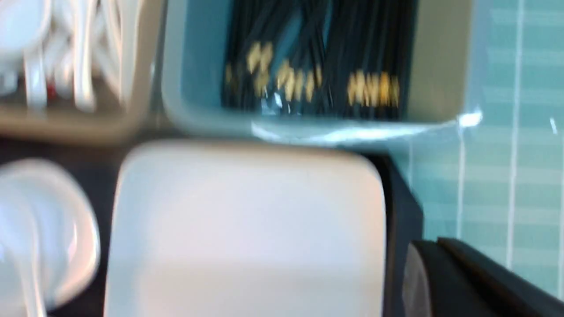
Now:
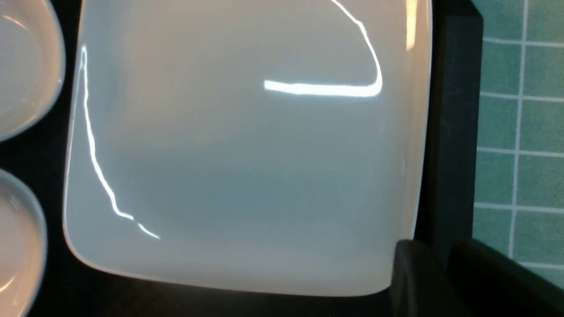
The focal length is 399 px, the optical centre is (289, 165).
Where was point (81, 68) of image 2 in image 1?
[113, 255]
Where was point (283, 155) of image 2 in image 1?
out of view
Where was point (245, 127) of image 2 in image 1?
[248, 296]
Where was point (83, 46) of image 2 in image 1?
[117, 236]
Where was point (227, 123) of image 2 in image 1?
[234, 293]
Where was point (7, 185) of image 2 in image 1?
out of view
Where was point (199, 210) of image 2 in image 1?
out of view
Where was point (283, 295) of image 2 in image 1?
out of view
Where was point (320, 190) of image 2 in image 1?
out of view
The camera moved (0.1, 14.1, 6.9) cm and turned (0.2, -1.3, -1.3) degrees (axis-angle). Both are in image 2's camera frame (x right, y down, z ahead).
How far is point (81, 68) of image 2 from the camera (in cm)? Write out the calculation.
Match in image 1: (113, 255)
Lens distortion: small
With the camera's turn undone = (113, 255) rotated by (-0.2, 1.3, 1.3) degrees = (122, 252)
Shift in y = 252 − 68 = 184 px
Pixels from centre = 252 − 165 = 87 px
Depth = (focal length × move down − pixels from centre × move ahead) ÷ shift = (399 × 14.1 − 87 × 6.9) ÷ 184 = (5625.9 − 600.3) ÷ 184 = 5025.6 ÷ 184 = 27.3 cm
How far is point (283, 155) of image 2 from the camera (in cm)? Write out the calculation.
Match in image 1: out of view, so can't triangulate
Depth by eye ≈ 28.0 cm
